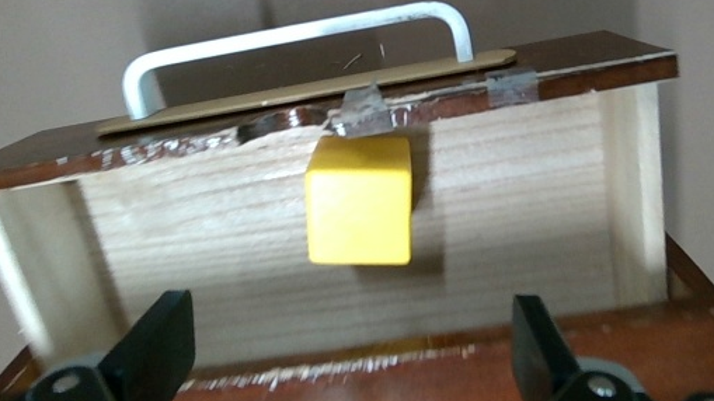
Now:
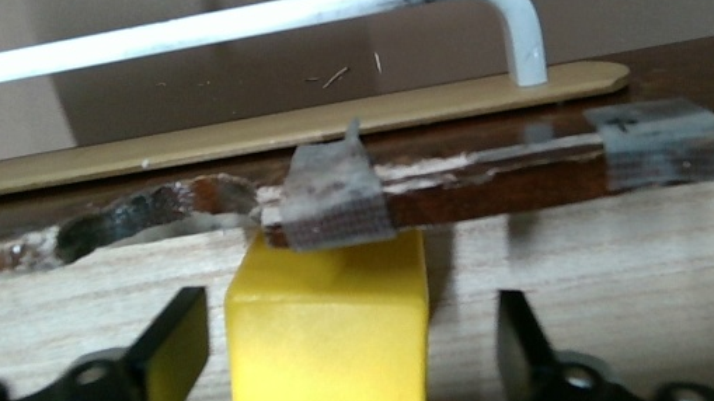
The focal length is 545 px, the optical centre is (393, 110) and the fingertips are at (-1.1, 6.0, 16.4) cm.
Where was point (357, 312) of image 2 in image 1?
[375, 178]
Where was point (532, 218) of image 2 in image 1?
[475, 141]
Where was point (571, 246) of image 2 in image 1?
[499, 159]
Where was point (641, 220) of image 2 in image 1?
[540, 143]
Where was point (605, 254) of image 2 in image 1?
[519, 164]
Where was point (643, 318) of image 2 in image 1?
[544, 205]
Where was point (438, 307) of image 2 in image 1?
[420, 198]
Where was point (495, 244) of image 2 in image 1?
[454, 158]
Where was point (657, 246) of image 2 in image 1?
[550, 159]
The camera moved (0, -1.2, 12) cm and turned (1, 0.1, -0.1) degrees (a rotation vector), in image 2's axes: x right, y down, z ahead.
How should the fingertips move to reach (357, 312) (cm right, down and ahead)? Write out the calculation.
Same point in image 1: (375, 178)
Lens distortion: small
Without the rotation = (375, 178) rotated by (-1, -0.1, 0.1) degrees = (374, 188)
Parallax in y = 188 − 312 = -124 px
Pixels from centre = 188 − 110 = 78 px
Depth = (focal length × move down − pixels from centre × move ahead) / parallax = (545 × (-1.2) − 78 × 12) / (-124) = (-654 − 936) / (-124) = -1590 / (-124) = 12.8 cm
Right of the camera = (x − centre x) × depth / focal length = (357 − 393) × 12.8 / 545 = -0.8 cm
Down from the camera = (y − centre y) × depth / focal length = (312 − 110) × 12.8 / 545 = 4.7 cm
Offset = (right, down, depth) − fingertips = (-0.8, 4.7, 12.8) − (-1.1, 6.0, 16.4) = (0.3, -1.3, -3.6) cm
Between the fingers? maybe
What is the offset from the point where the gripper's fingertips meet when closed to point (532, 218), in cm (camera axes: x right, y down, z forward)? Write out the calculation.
Same point in image 1: (475, 141)
Lens distortion: small
Without the rotation = (475, 141) rotated by (-1, -0.1, 0.1) degrees = (474, 151)
Parallax in y = 151 − 218 = -67 px
Pixels from centre = 151 − 110 = 41 px
Depth = (focal length × move down − pixels from centre × move ahead) / parallax = (545 × (-1.2) − 41 × 12) / (-67) = (-654 − 492) / (-67) = -1146 / (-67) = 17.1 cm
Right of the camera = (x − centre x) × depth / focal length = (532 − 393) × 17.1 / 545 = 4.4 cm
Down from the camera = (y − centre y) × depth / focal length = (218 − 110) × 17.1 / 545 = 3.4 cm
Offset = (right, down, depth) − fingertips = (4.4, 3.4, 17.1) − (-1.1, 6.0, 16.4) = (5.5, -2.6, 0.7) cm
Between the fingers? no
